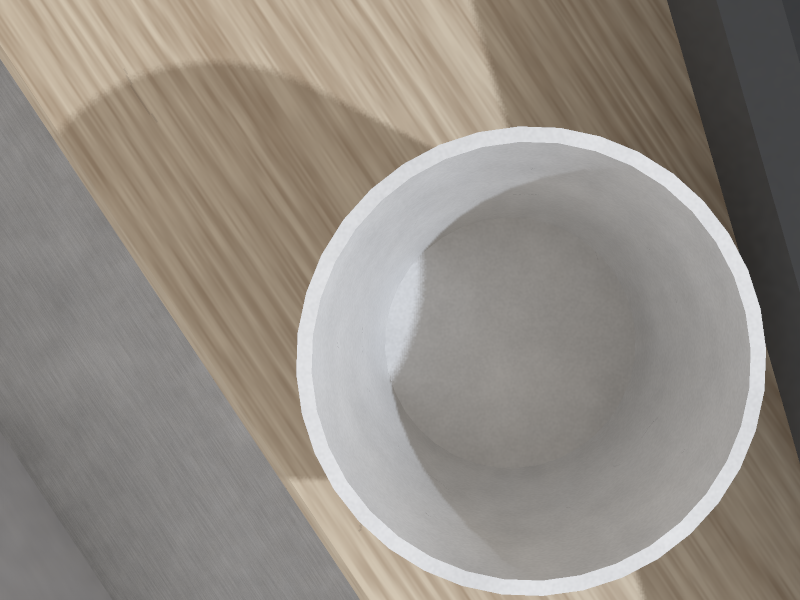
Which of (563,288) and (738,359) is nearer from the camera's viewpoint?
(738,359)

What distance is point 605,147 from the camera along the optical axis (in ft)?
1.603

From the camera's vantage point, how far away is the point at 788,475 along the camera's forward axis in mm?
587

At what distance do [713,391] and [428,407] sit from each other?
9.1cm

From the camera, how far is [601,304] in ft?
1.911

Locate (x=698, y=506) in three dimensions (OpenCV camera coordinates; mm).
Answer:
(58, 40, 490)

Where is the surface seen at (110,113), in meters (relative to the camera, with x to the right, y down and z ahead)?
(-0.068, -0.044, 0.586)

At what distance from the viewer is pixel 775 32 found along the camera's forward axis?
510 millimetres

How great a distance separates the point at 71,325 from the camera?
1468 mm

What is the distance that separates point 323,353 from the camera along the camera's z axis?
0.502m

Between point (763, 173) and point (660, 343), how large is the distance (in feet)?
0.196

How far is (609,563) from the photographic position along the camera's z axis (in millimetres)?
492

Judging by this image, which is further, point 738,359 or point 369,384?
point 369,384

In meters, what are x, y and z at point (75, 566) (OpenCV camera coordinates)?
(-0.185, 0.152, 1.431)

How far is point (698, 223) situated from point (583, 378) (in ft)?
0.326

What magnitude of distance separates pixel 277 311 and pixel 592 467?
0.084 meters

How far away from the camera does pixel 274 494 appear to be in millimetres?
1470

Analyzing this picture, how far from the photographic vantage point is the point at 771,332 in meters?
0.571

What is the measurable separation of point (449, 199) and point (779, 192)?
0.071 meters

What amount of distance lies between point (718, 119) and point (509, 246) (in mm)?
59
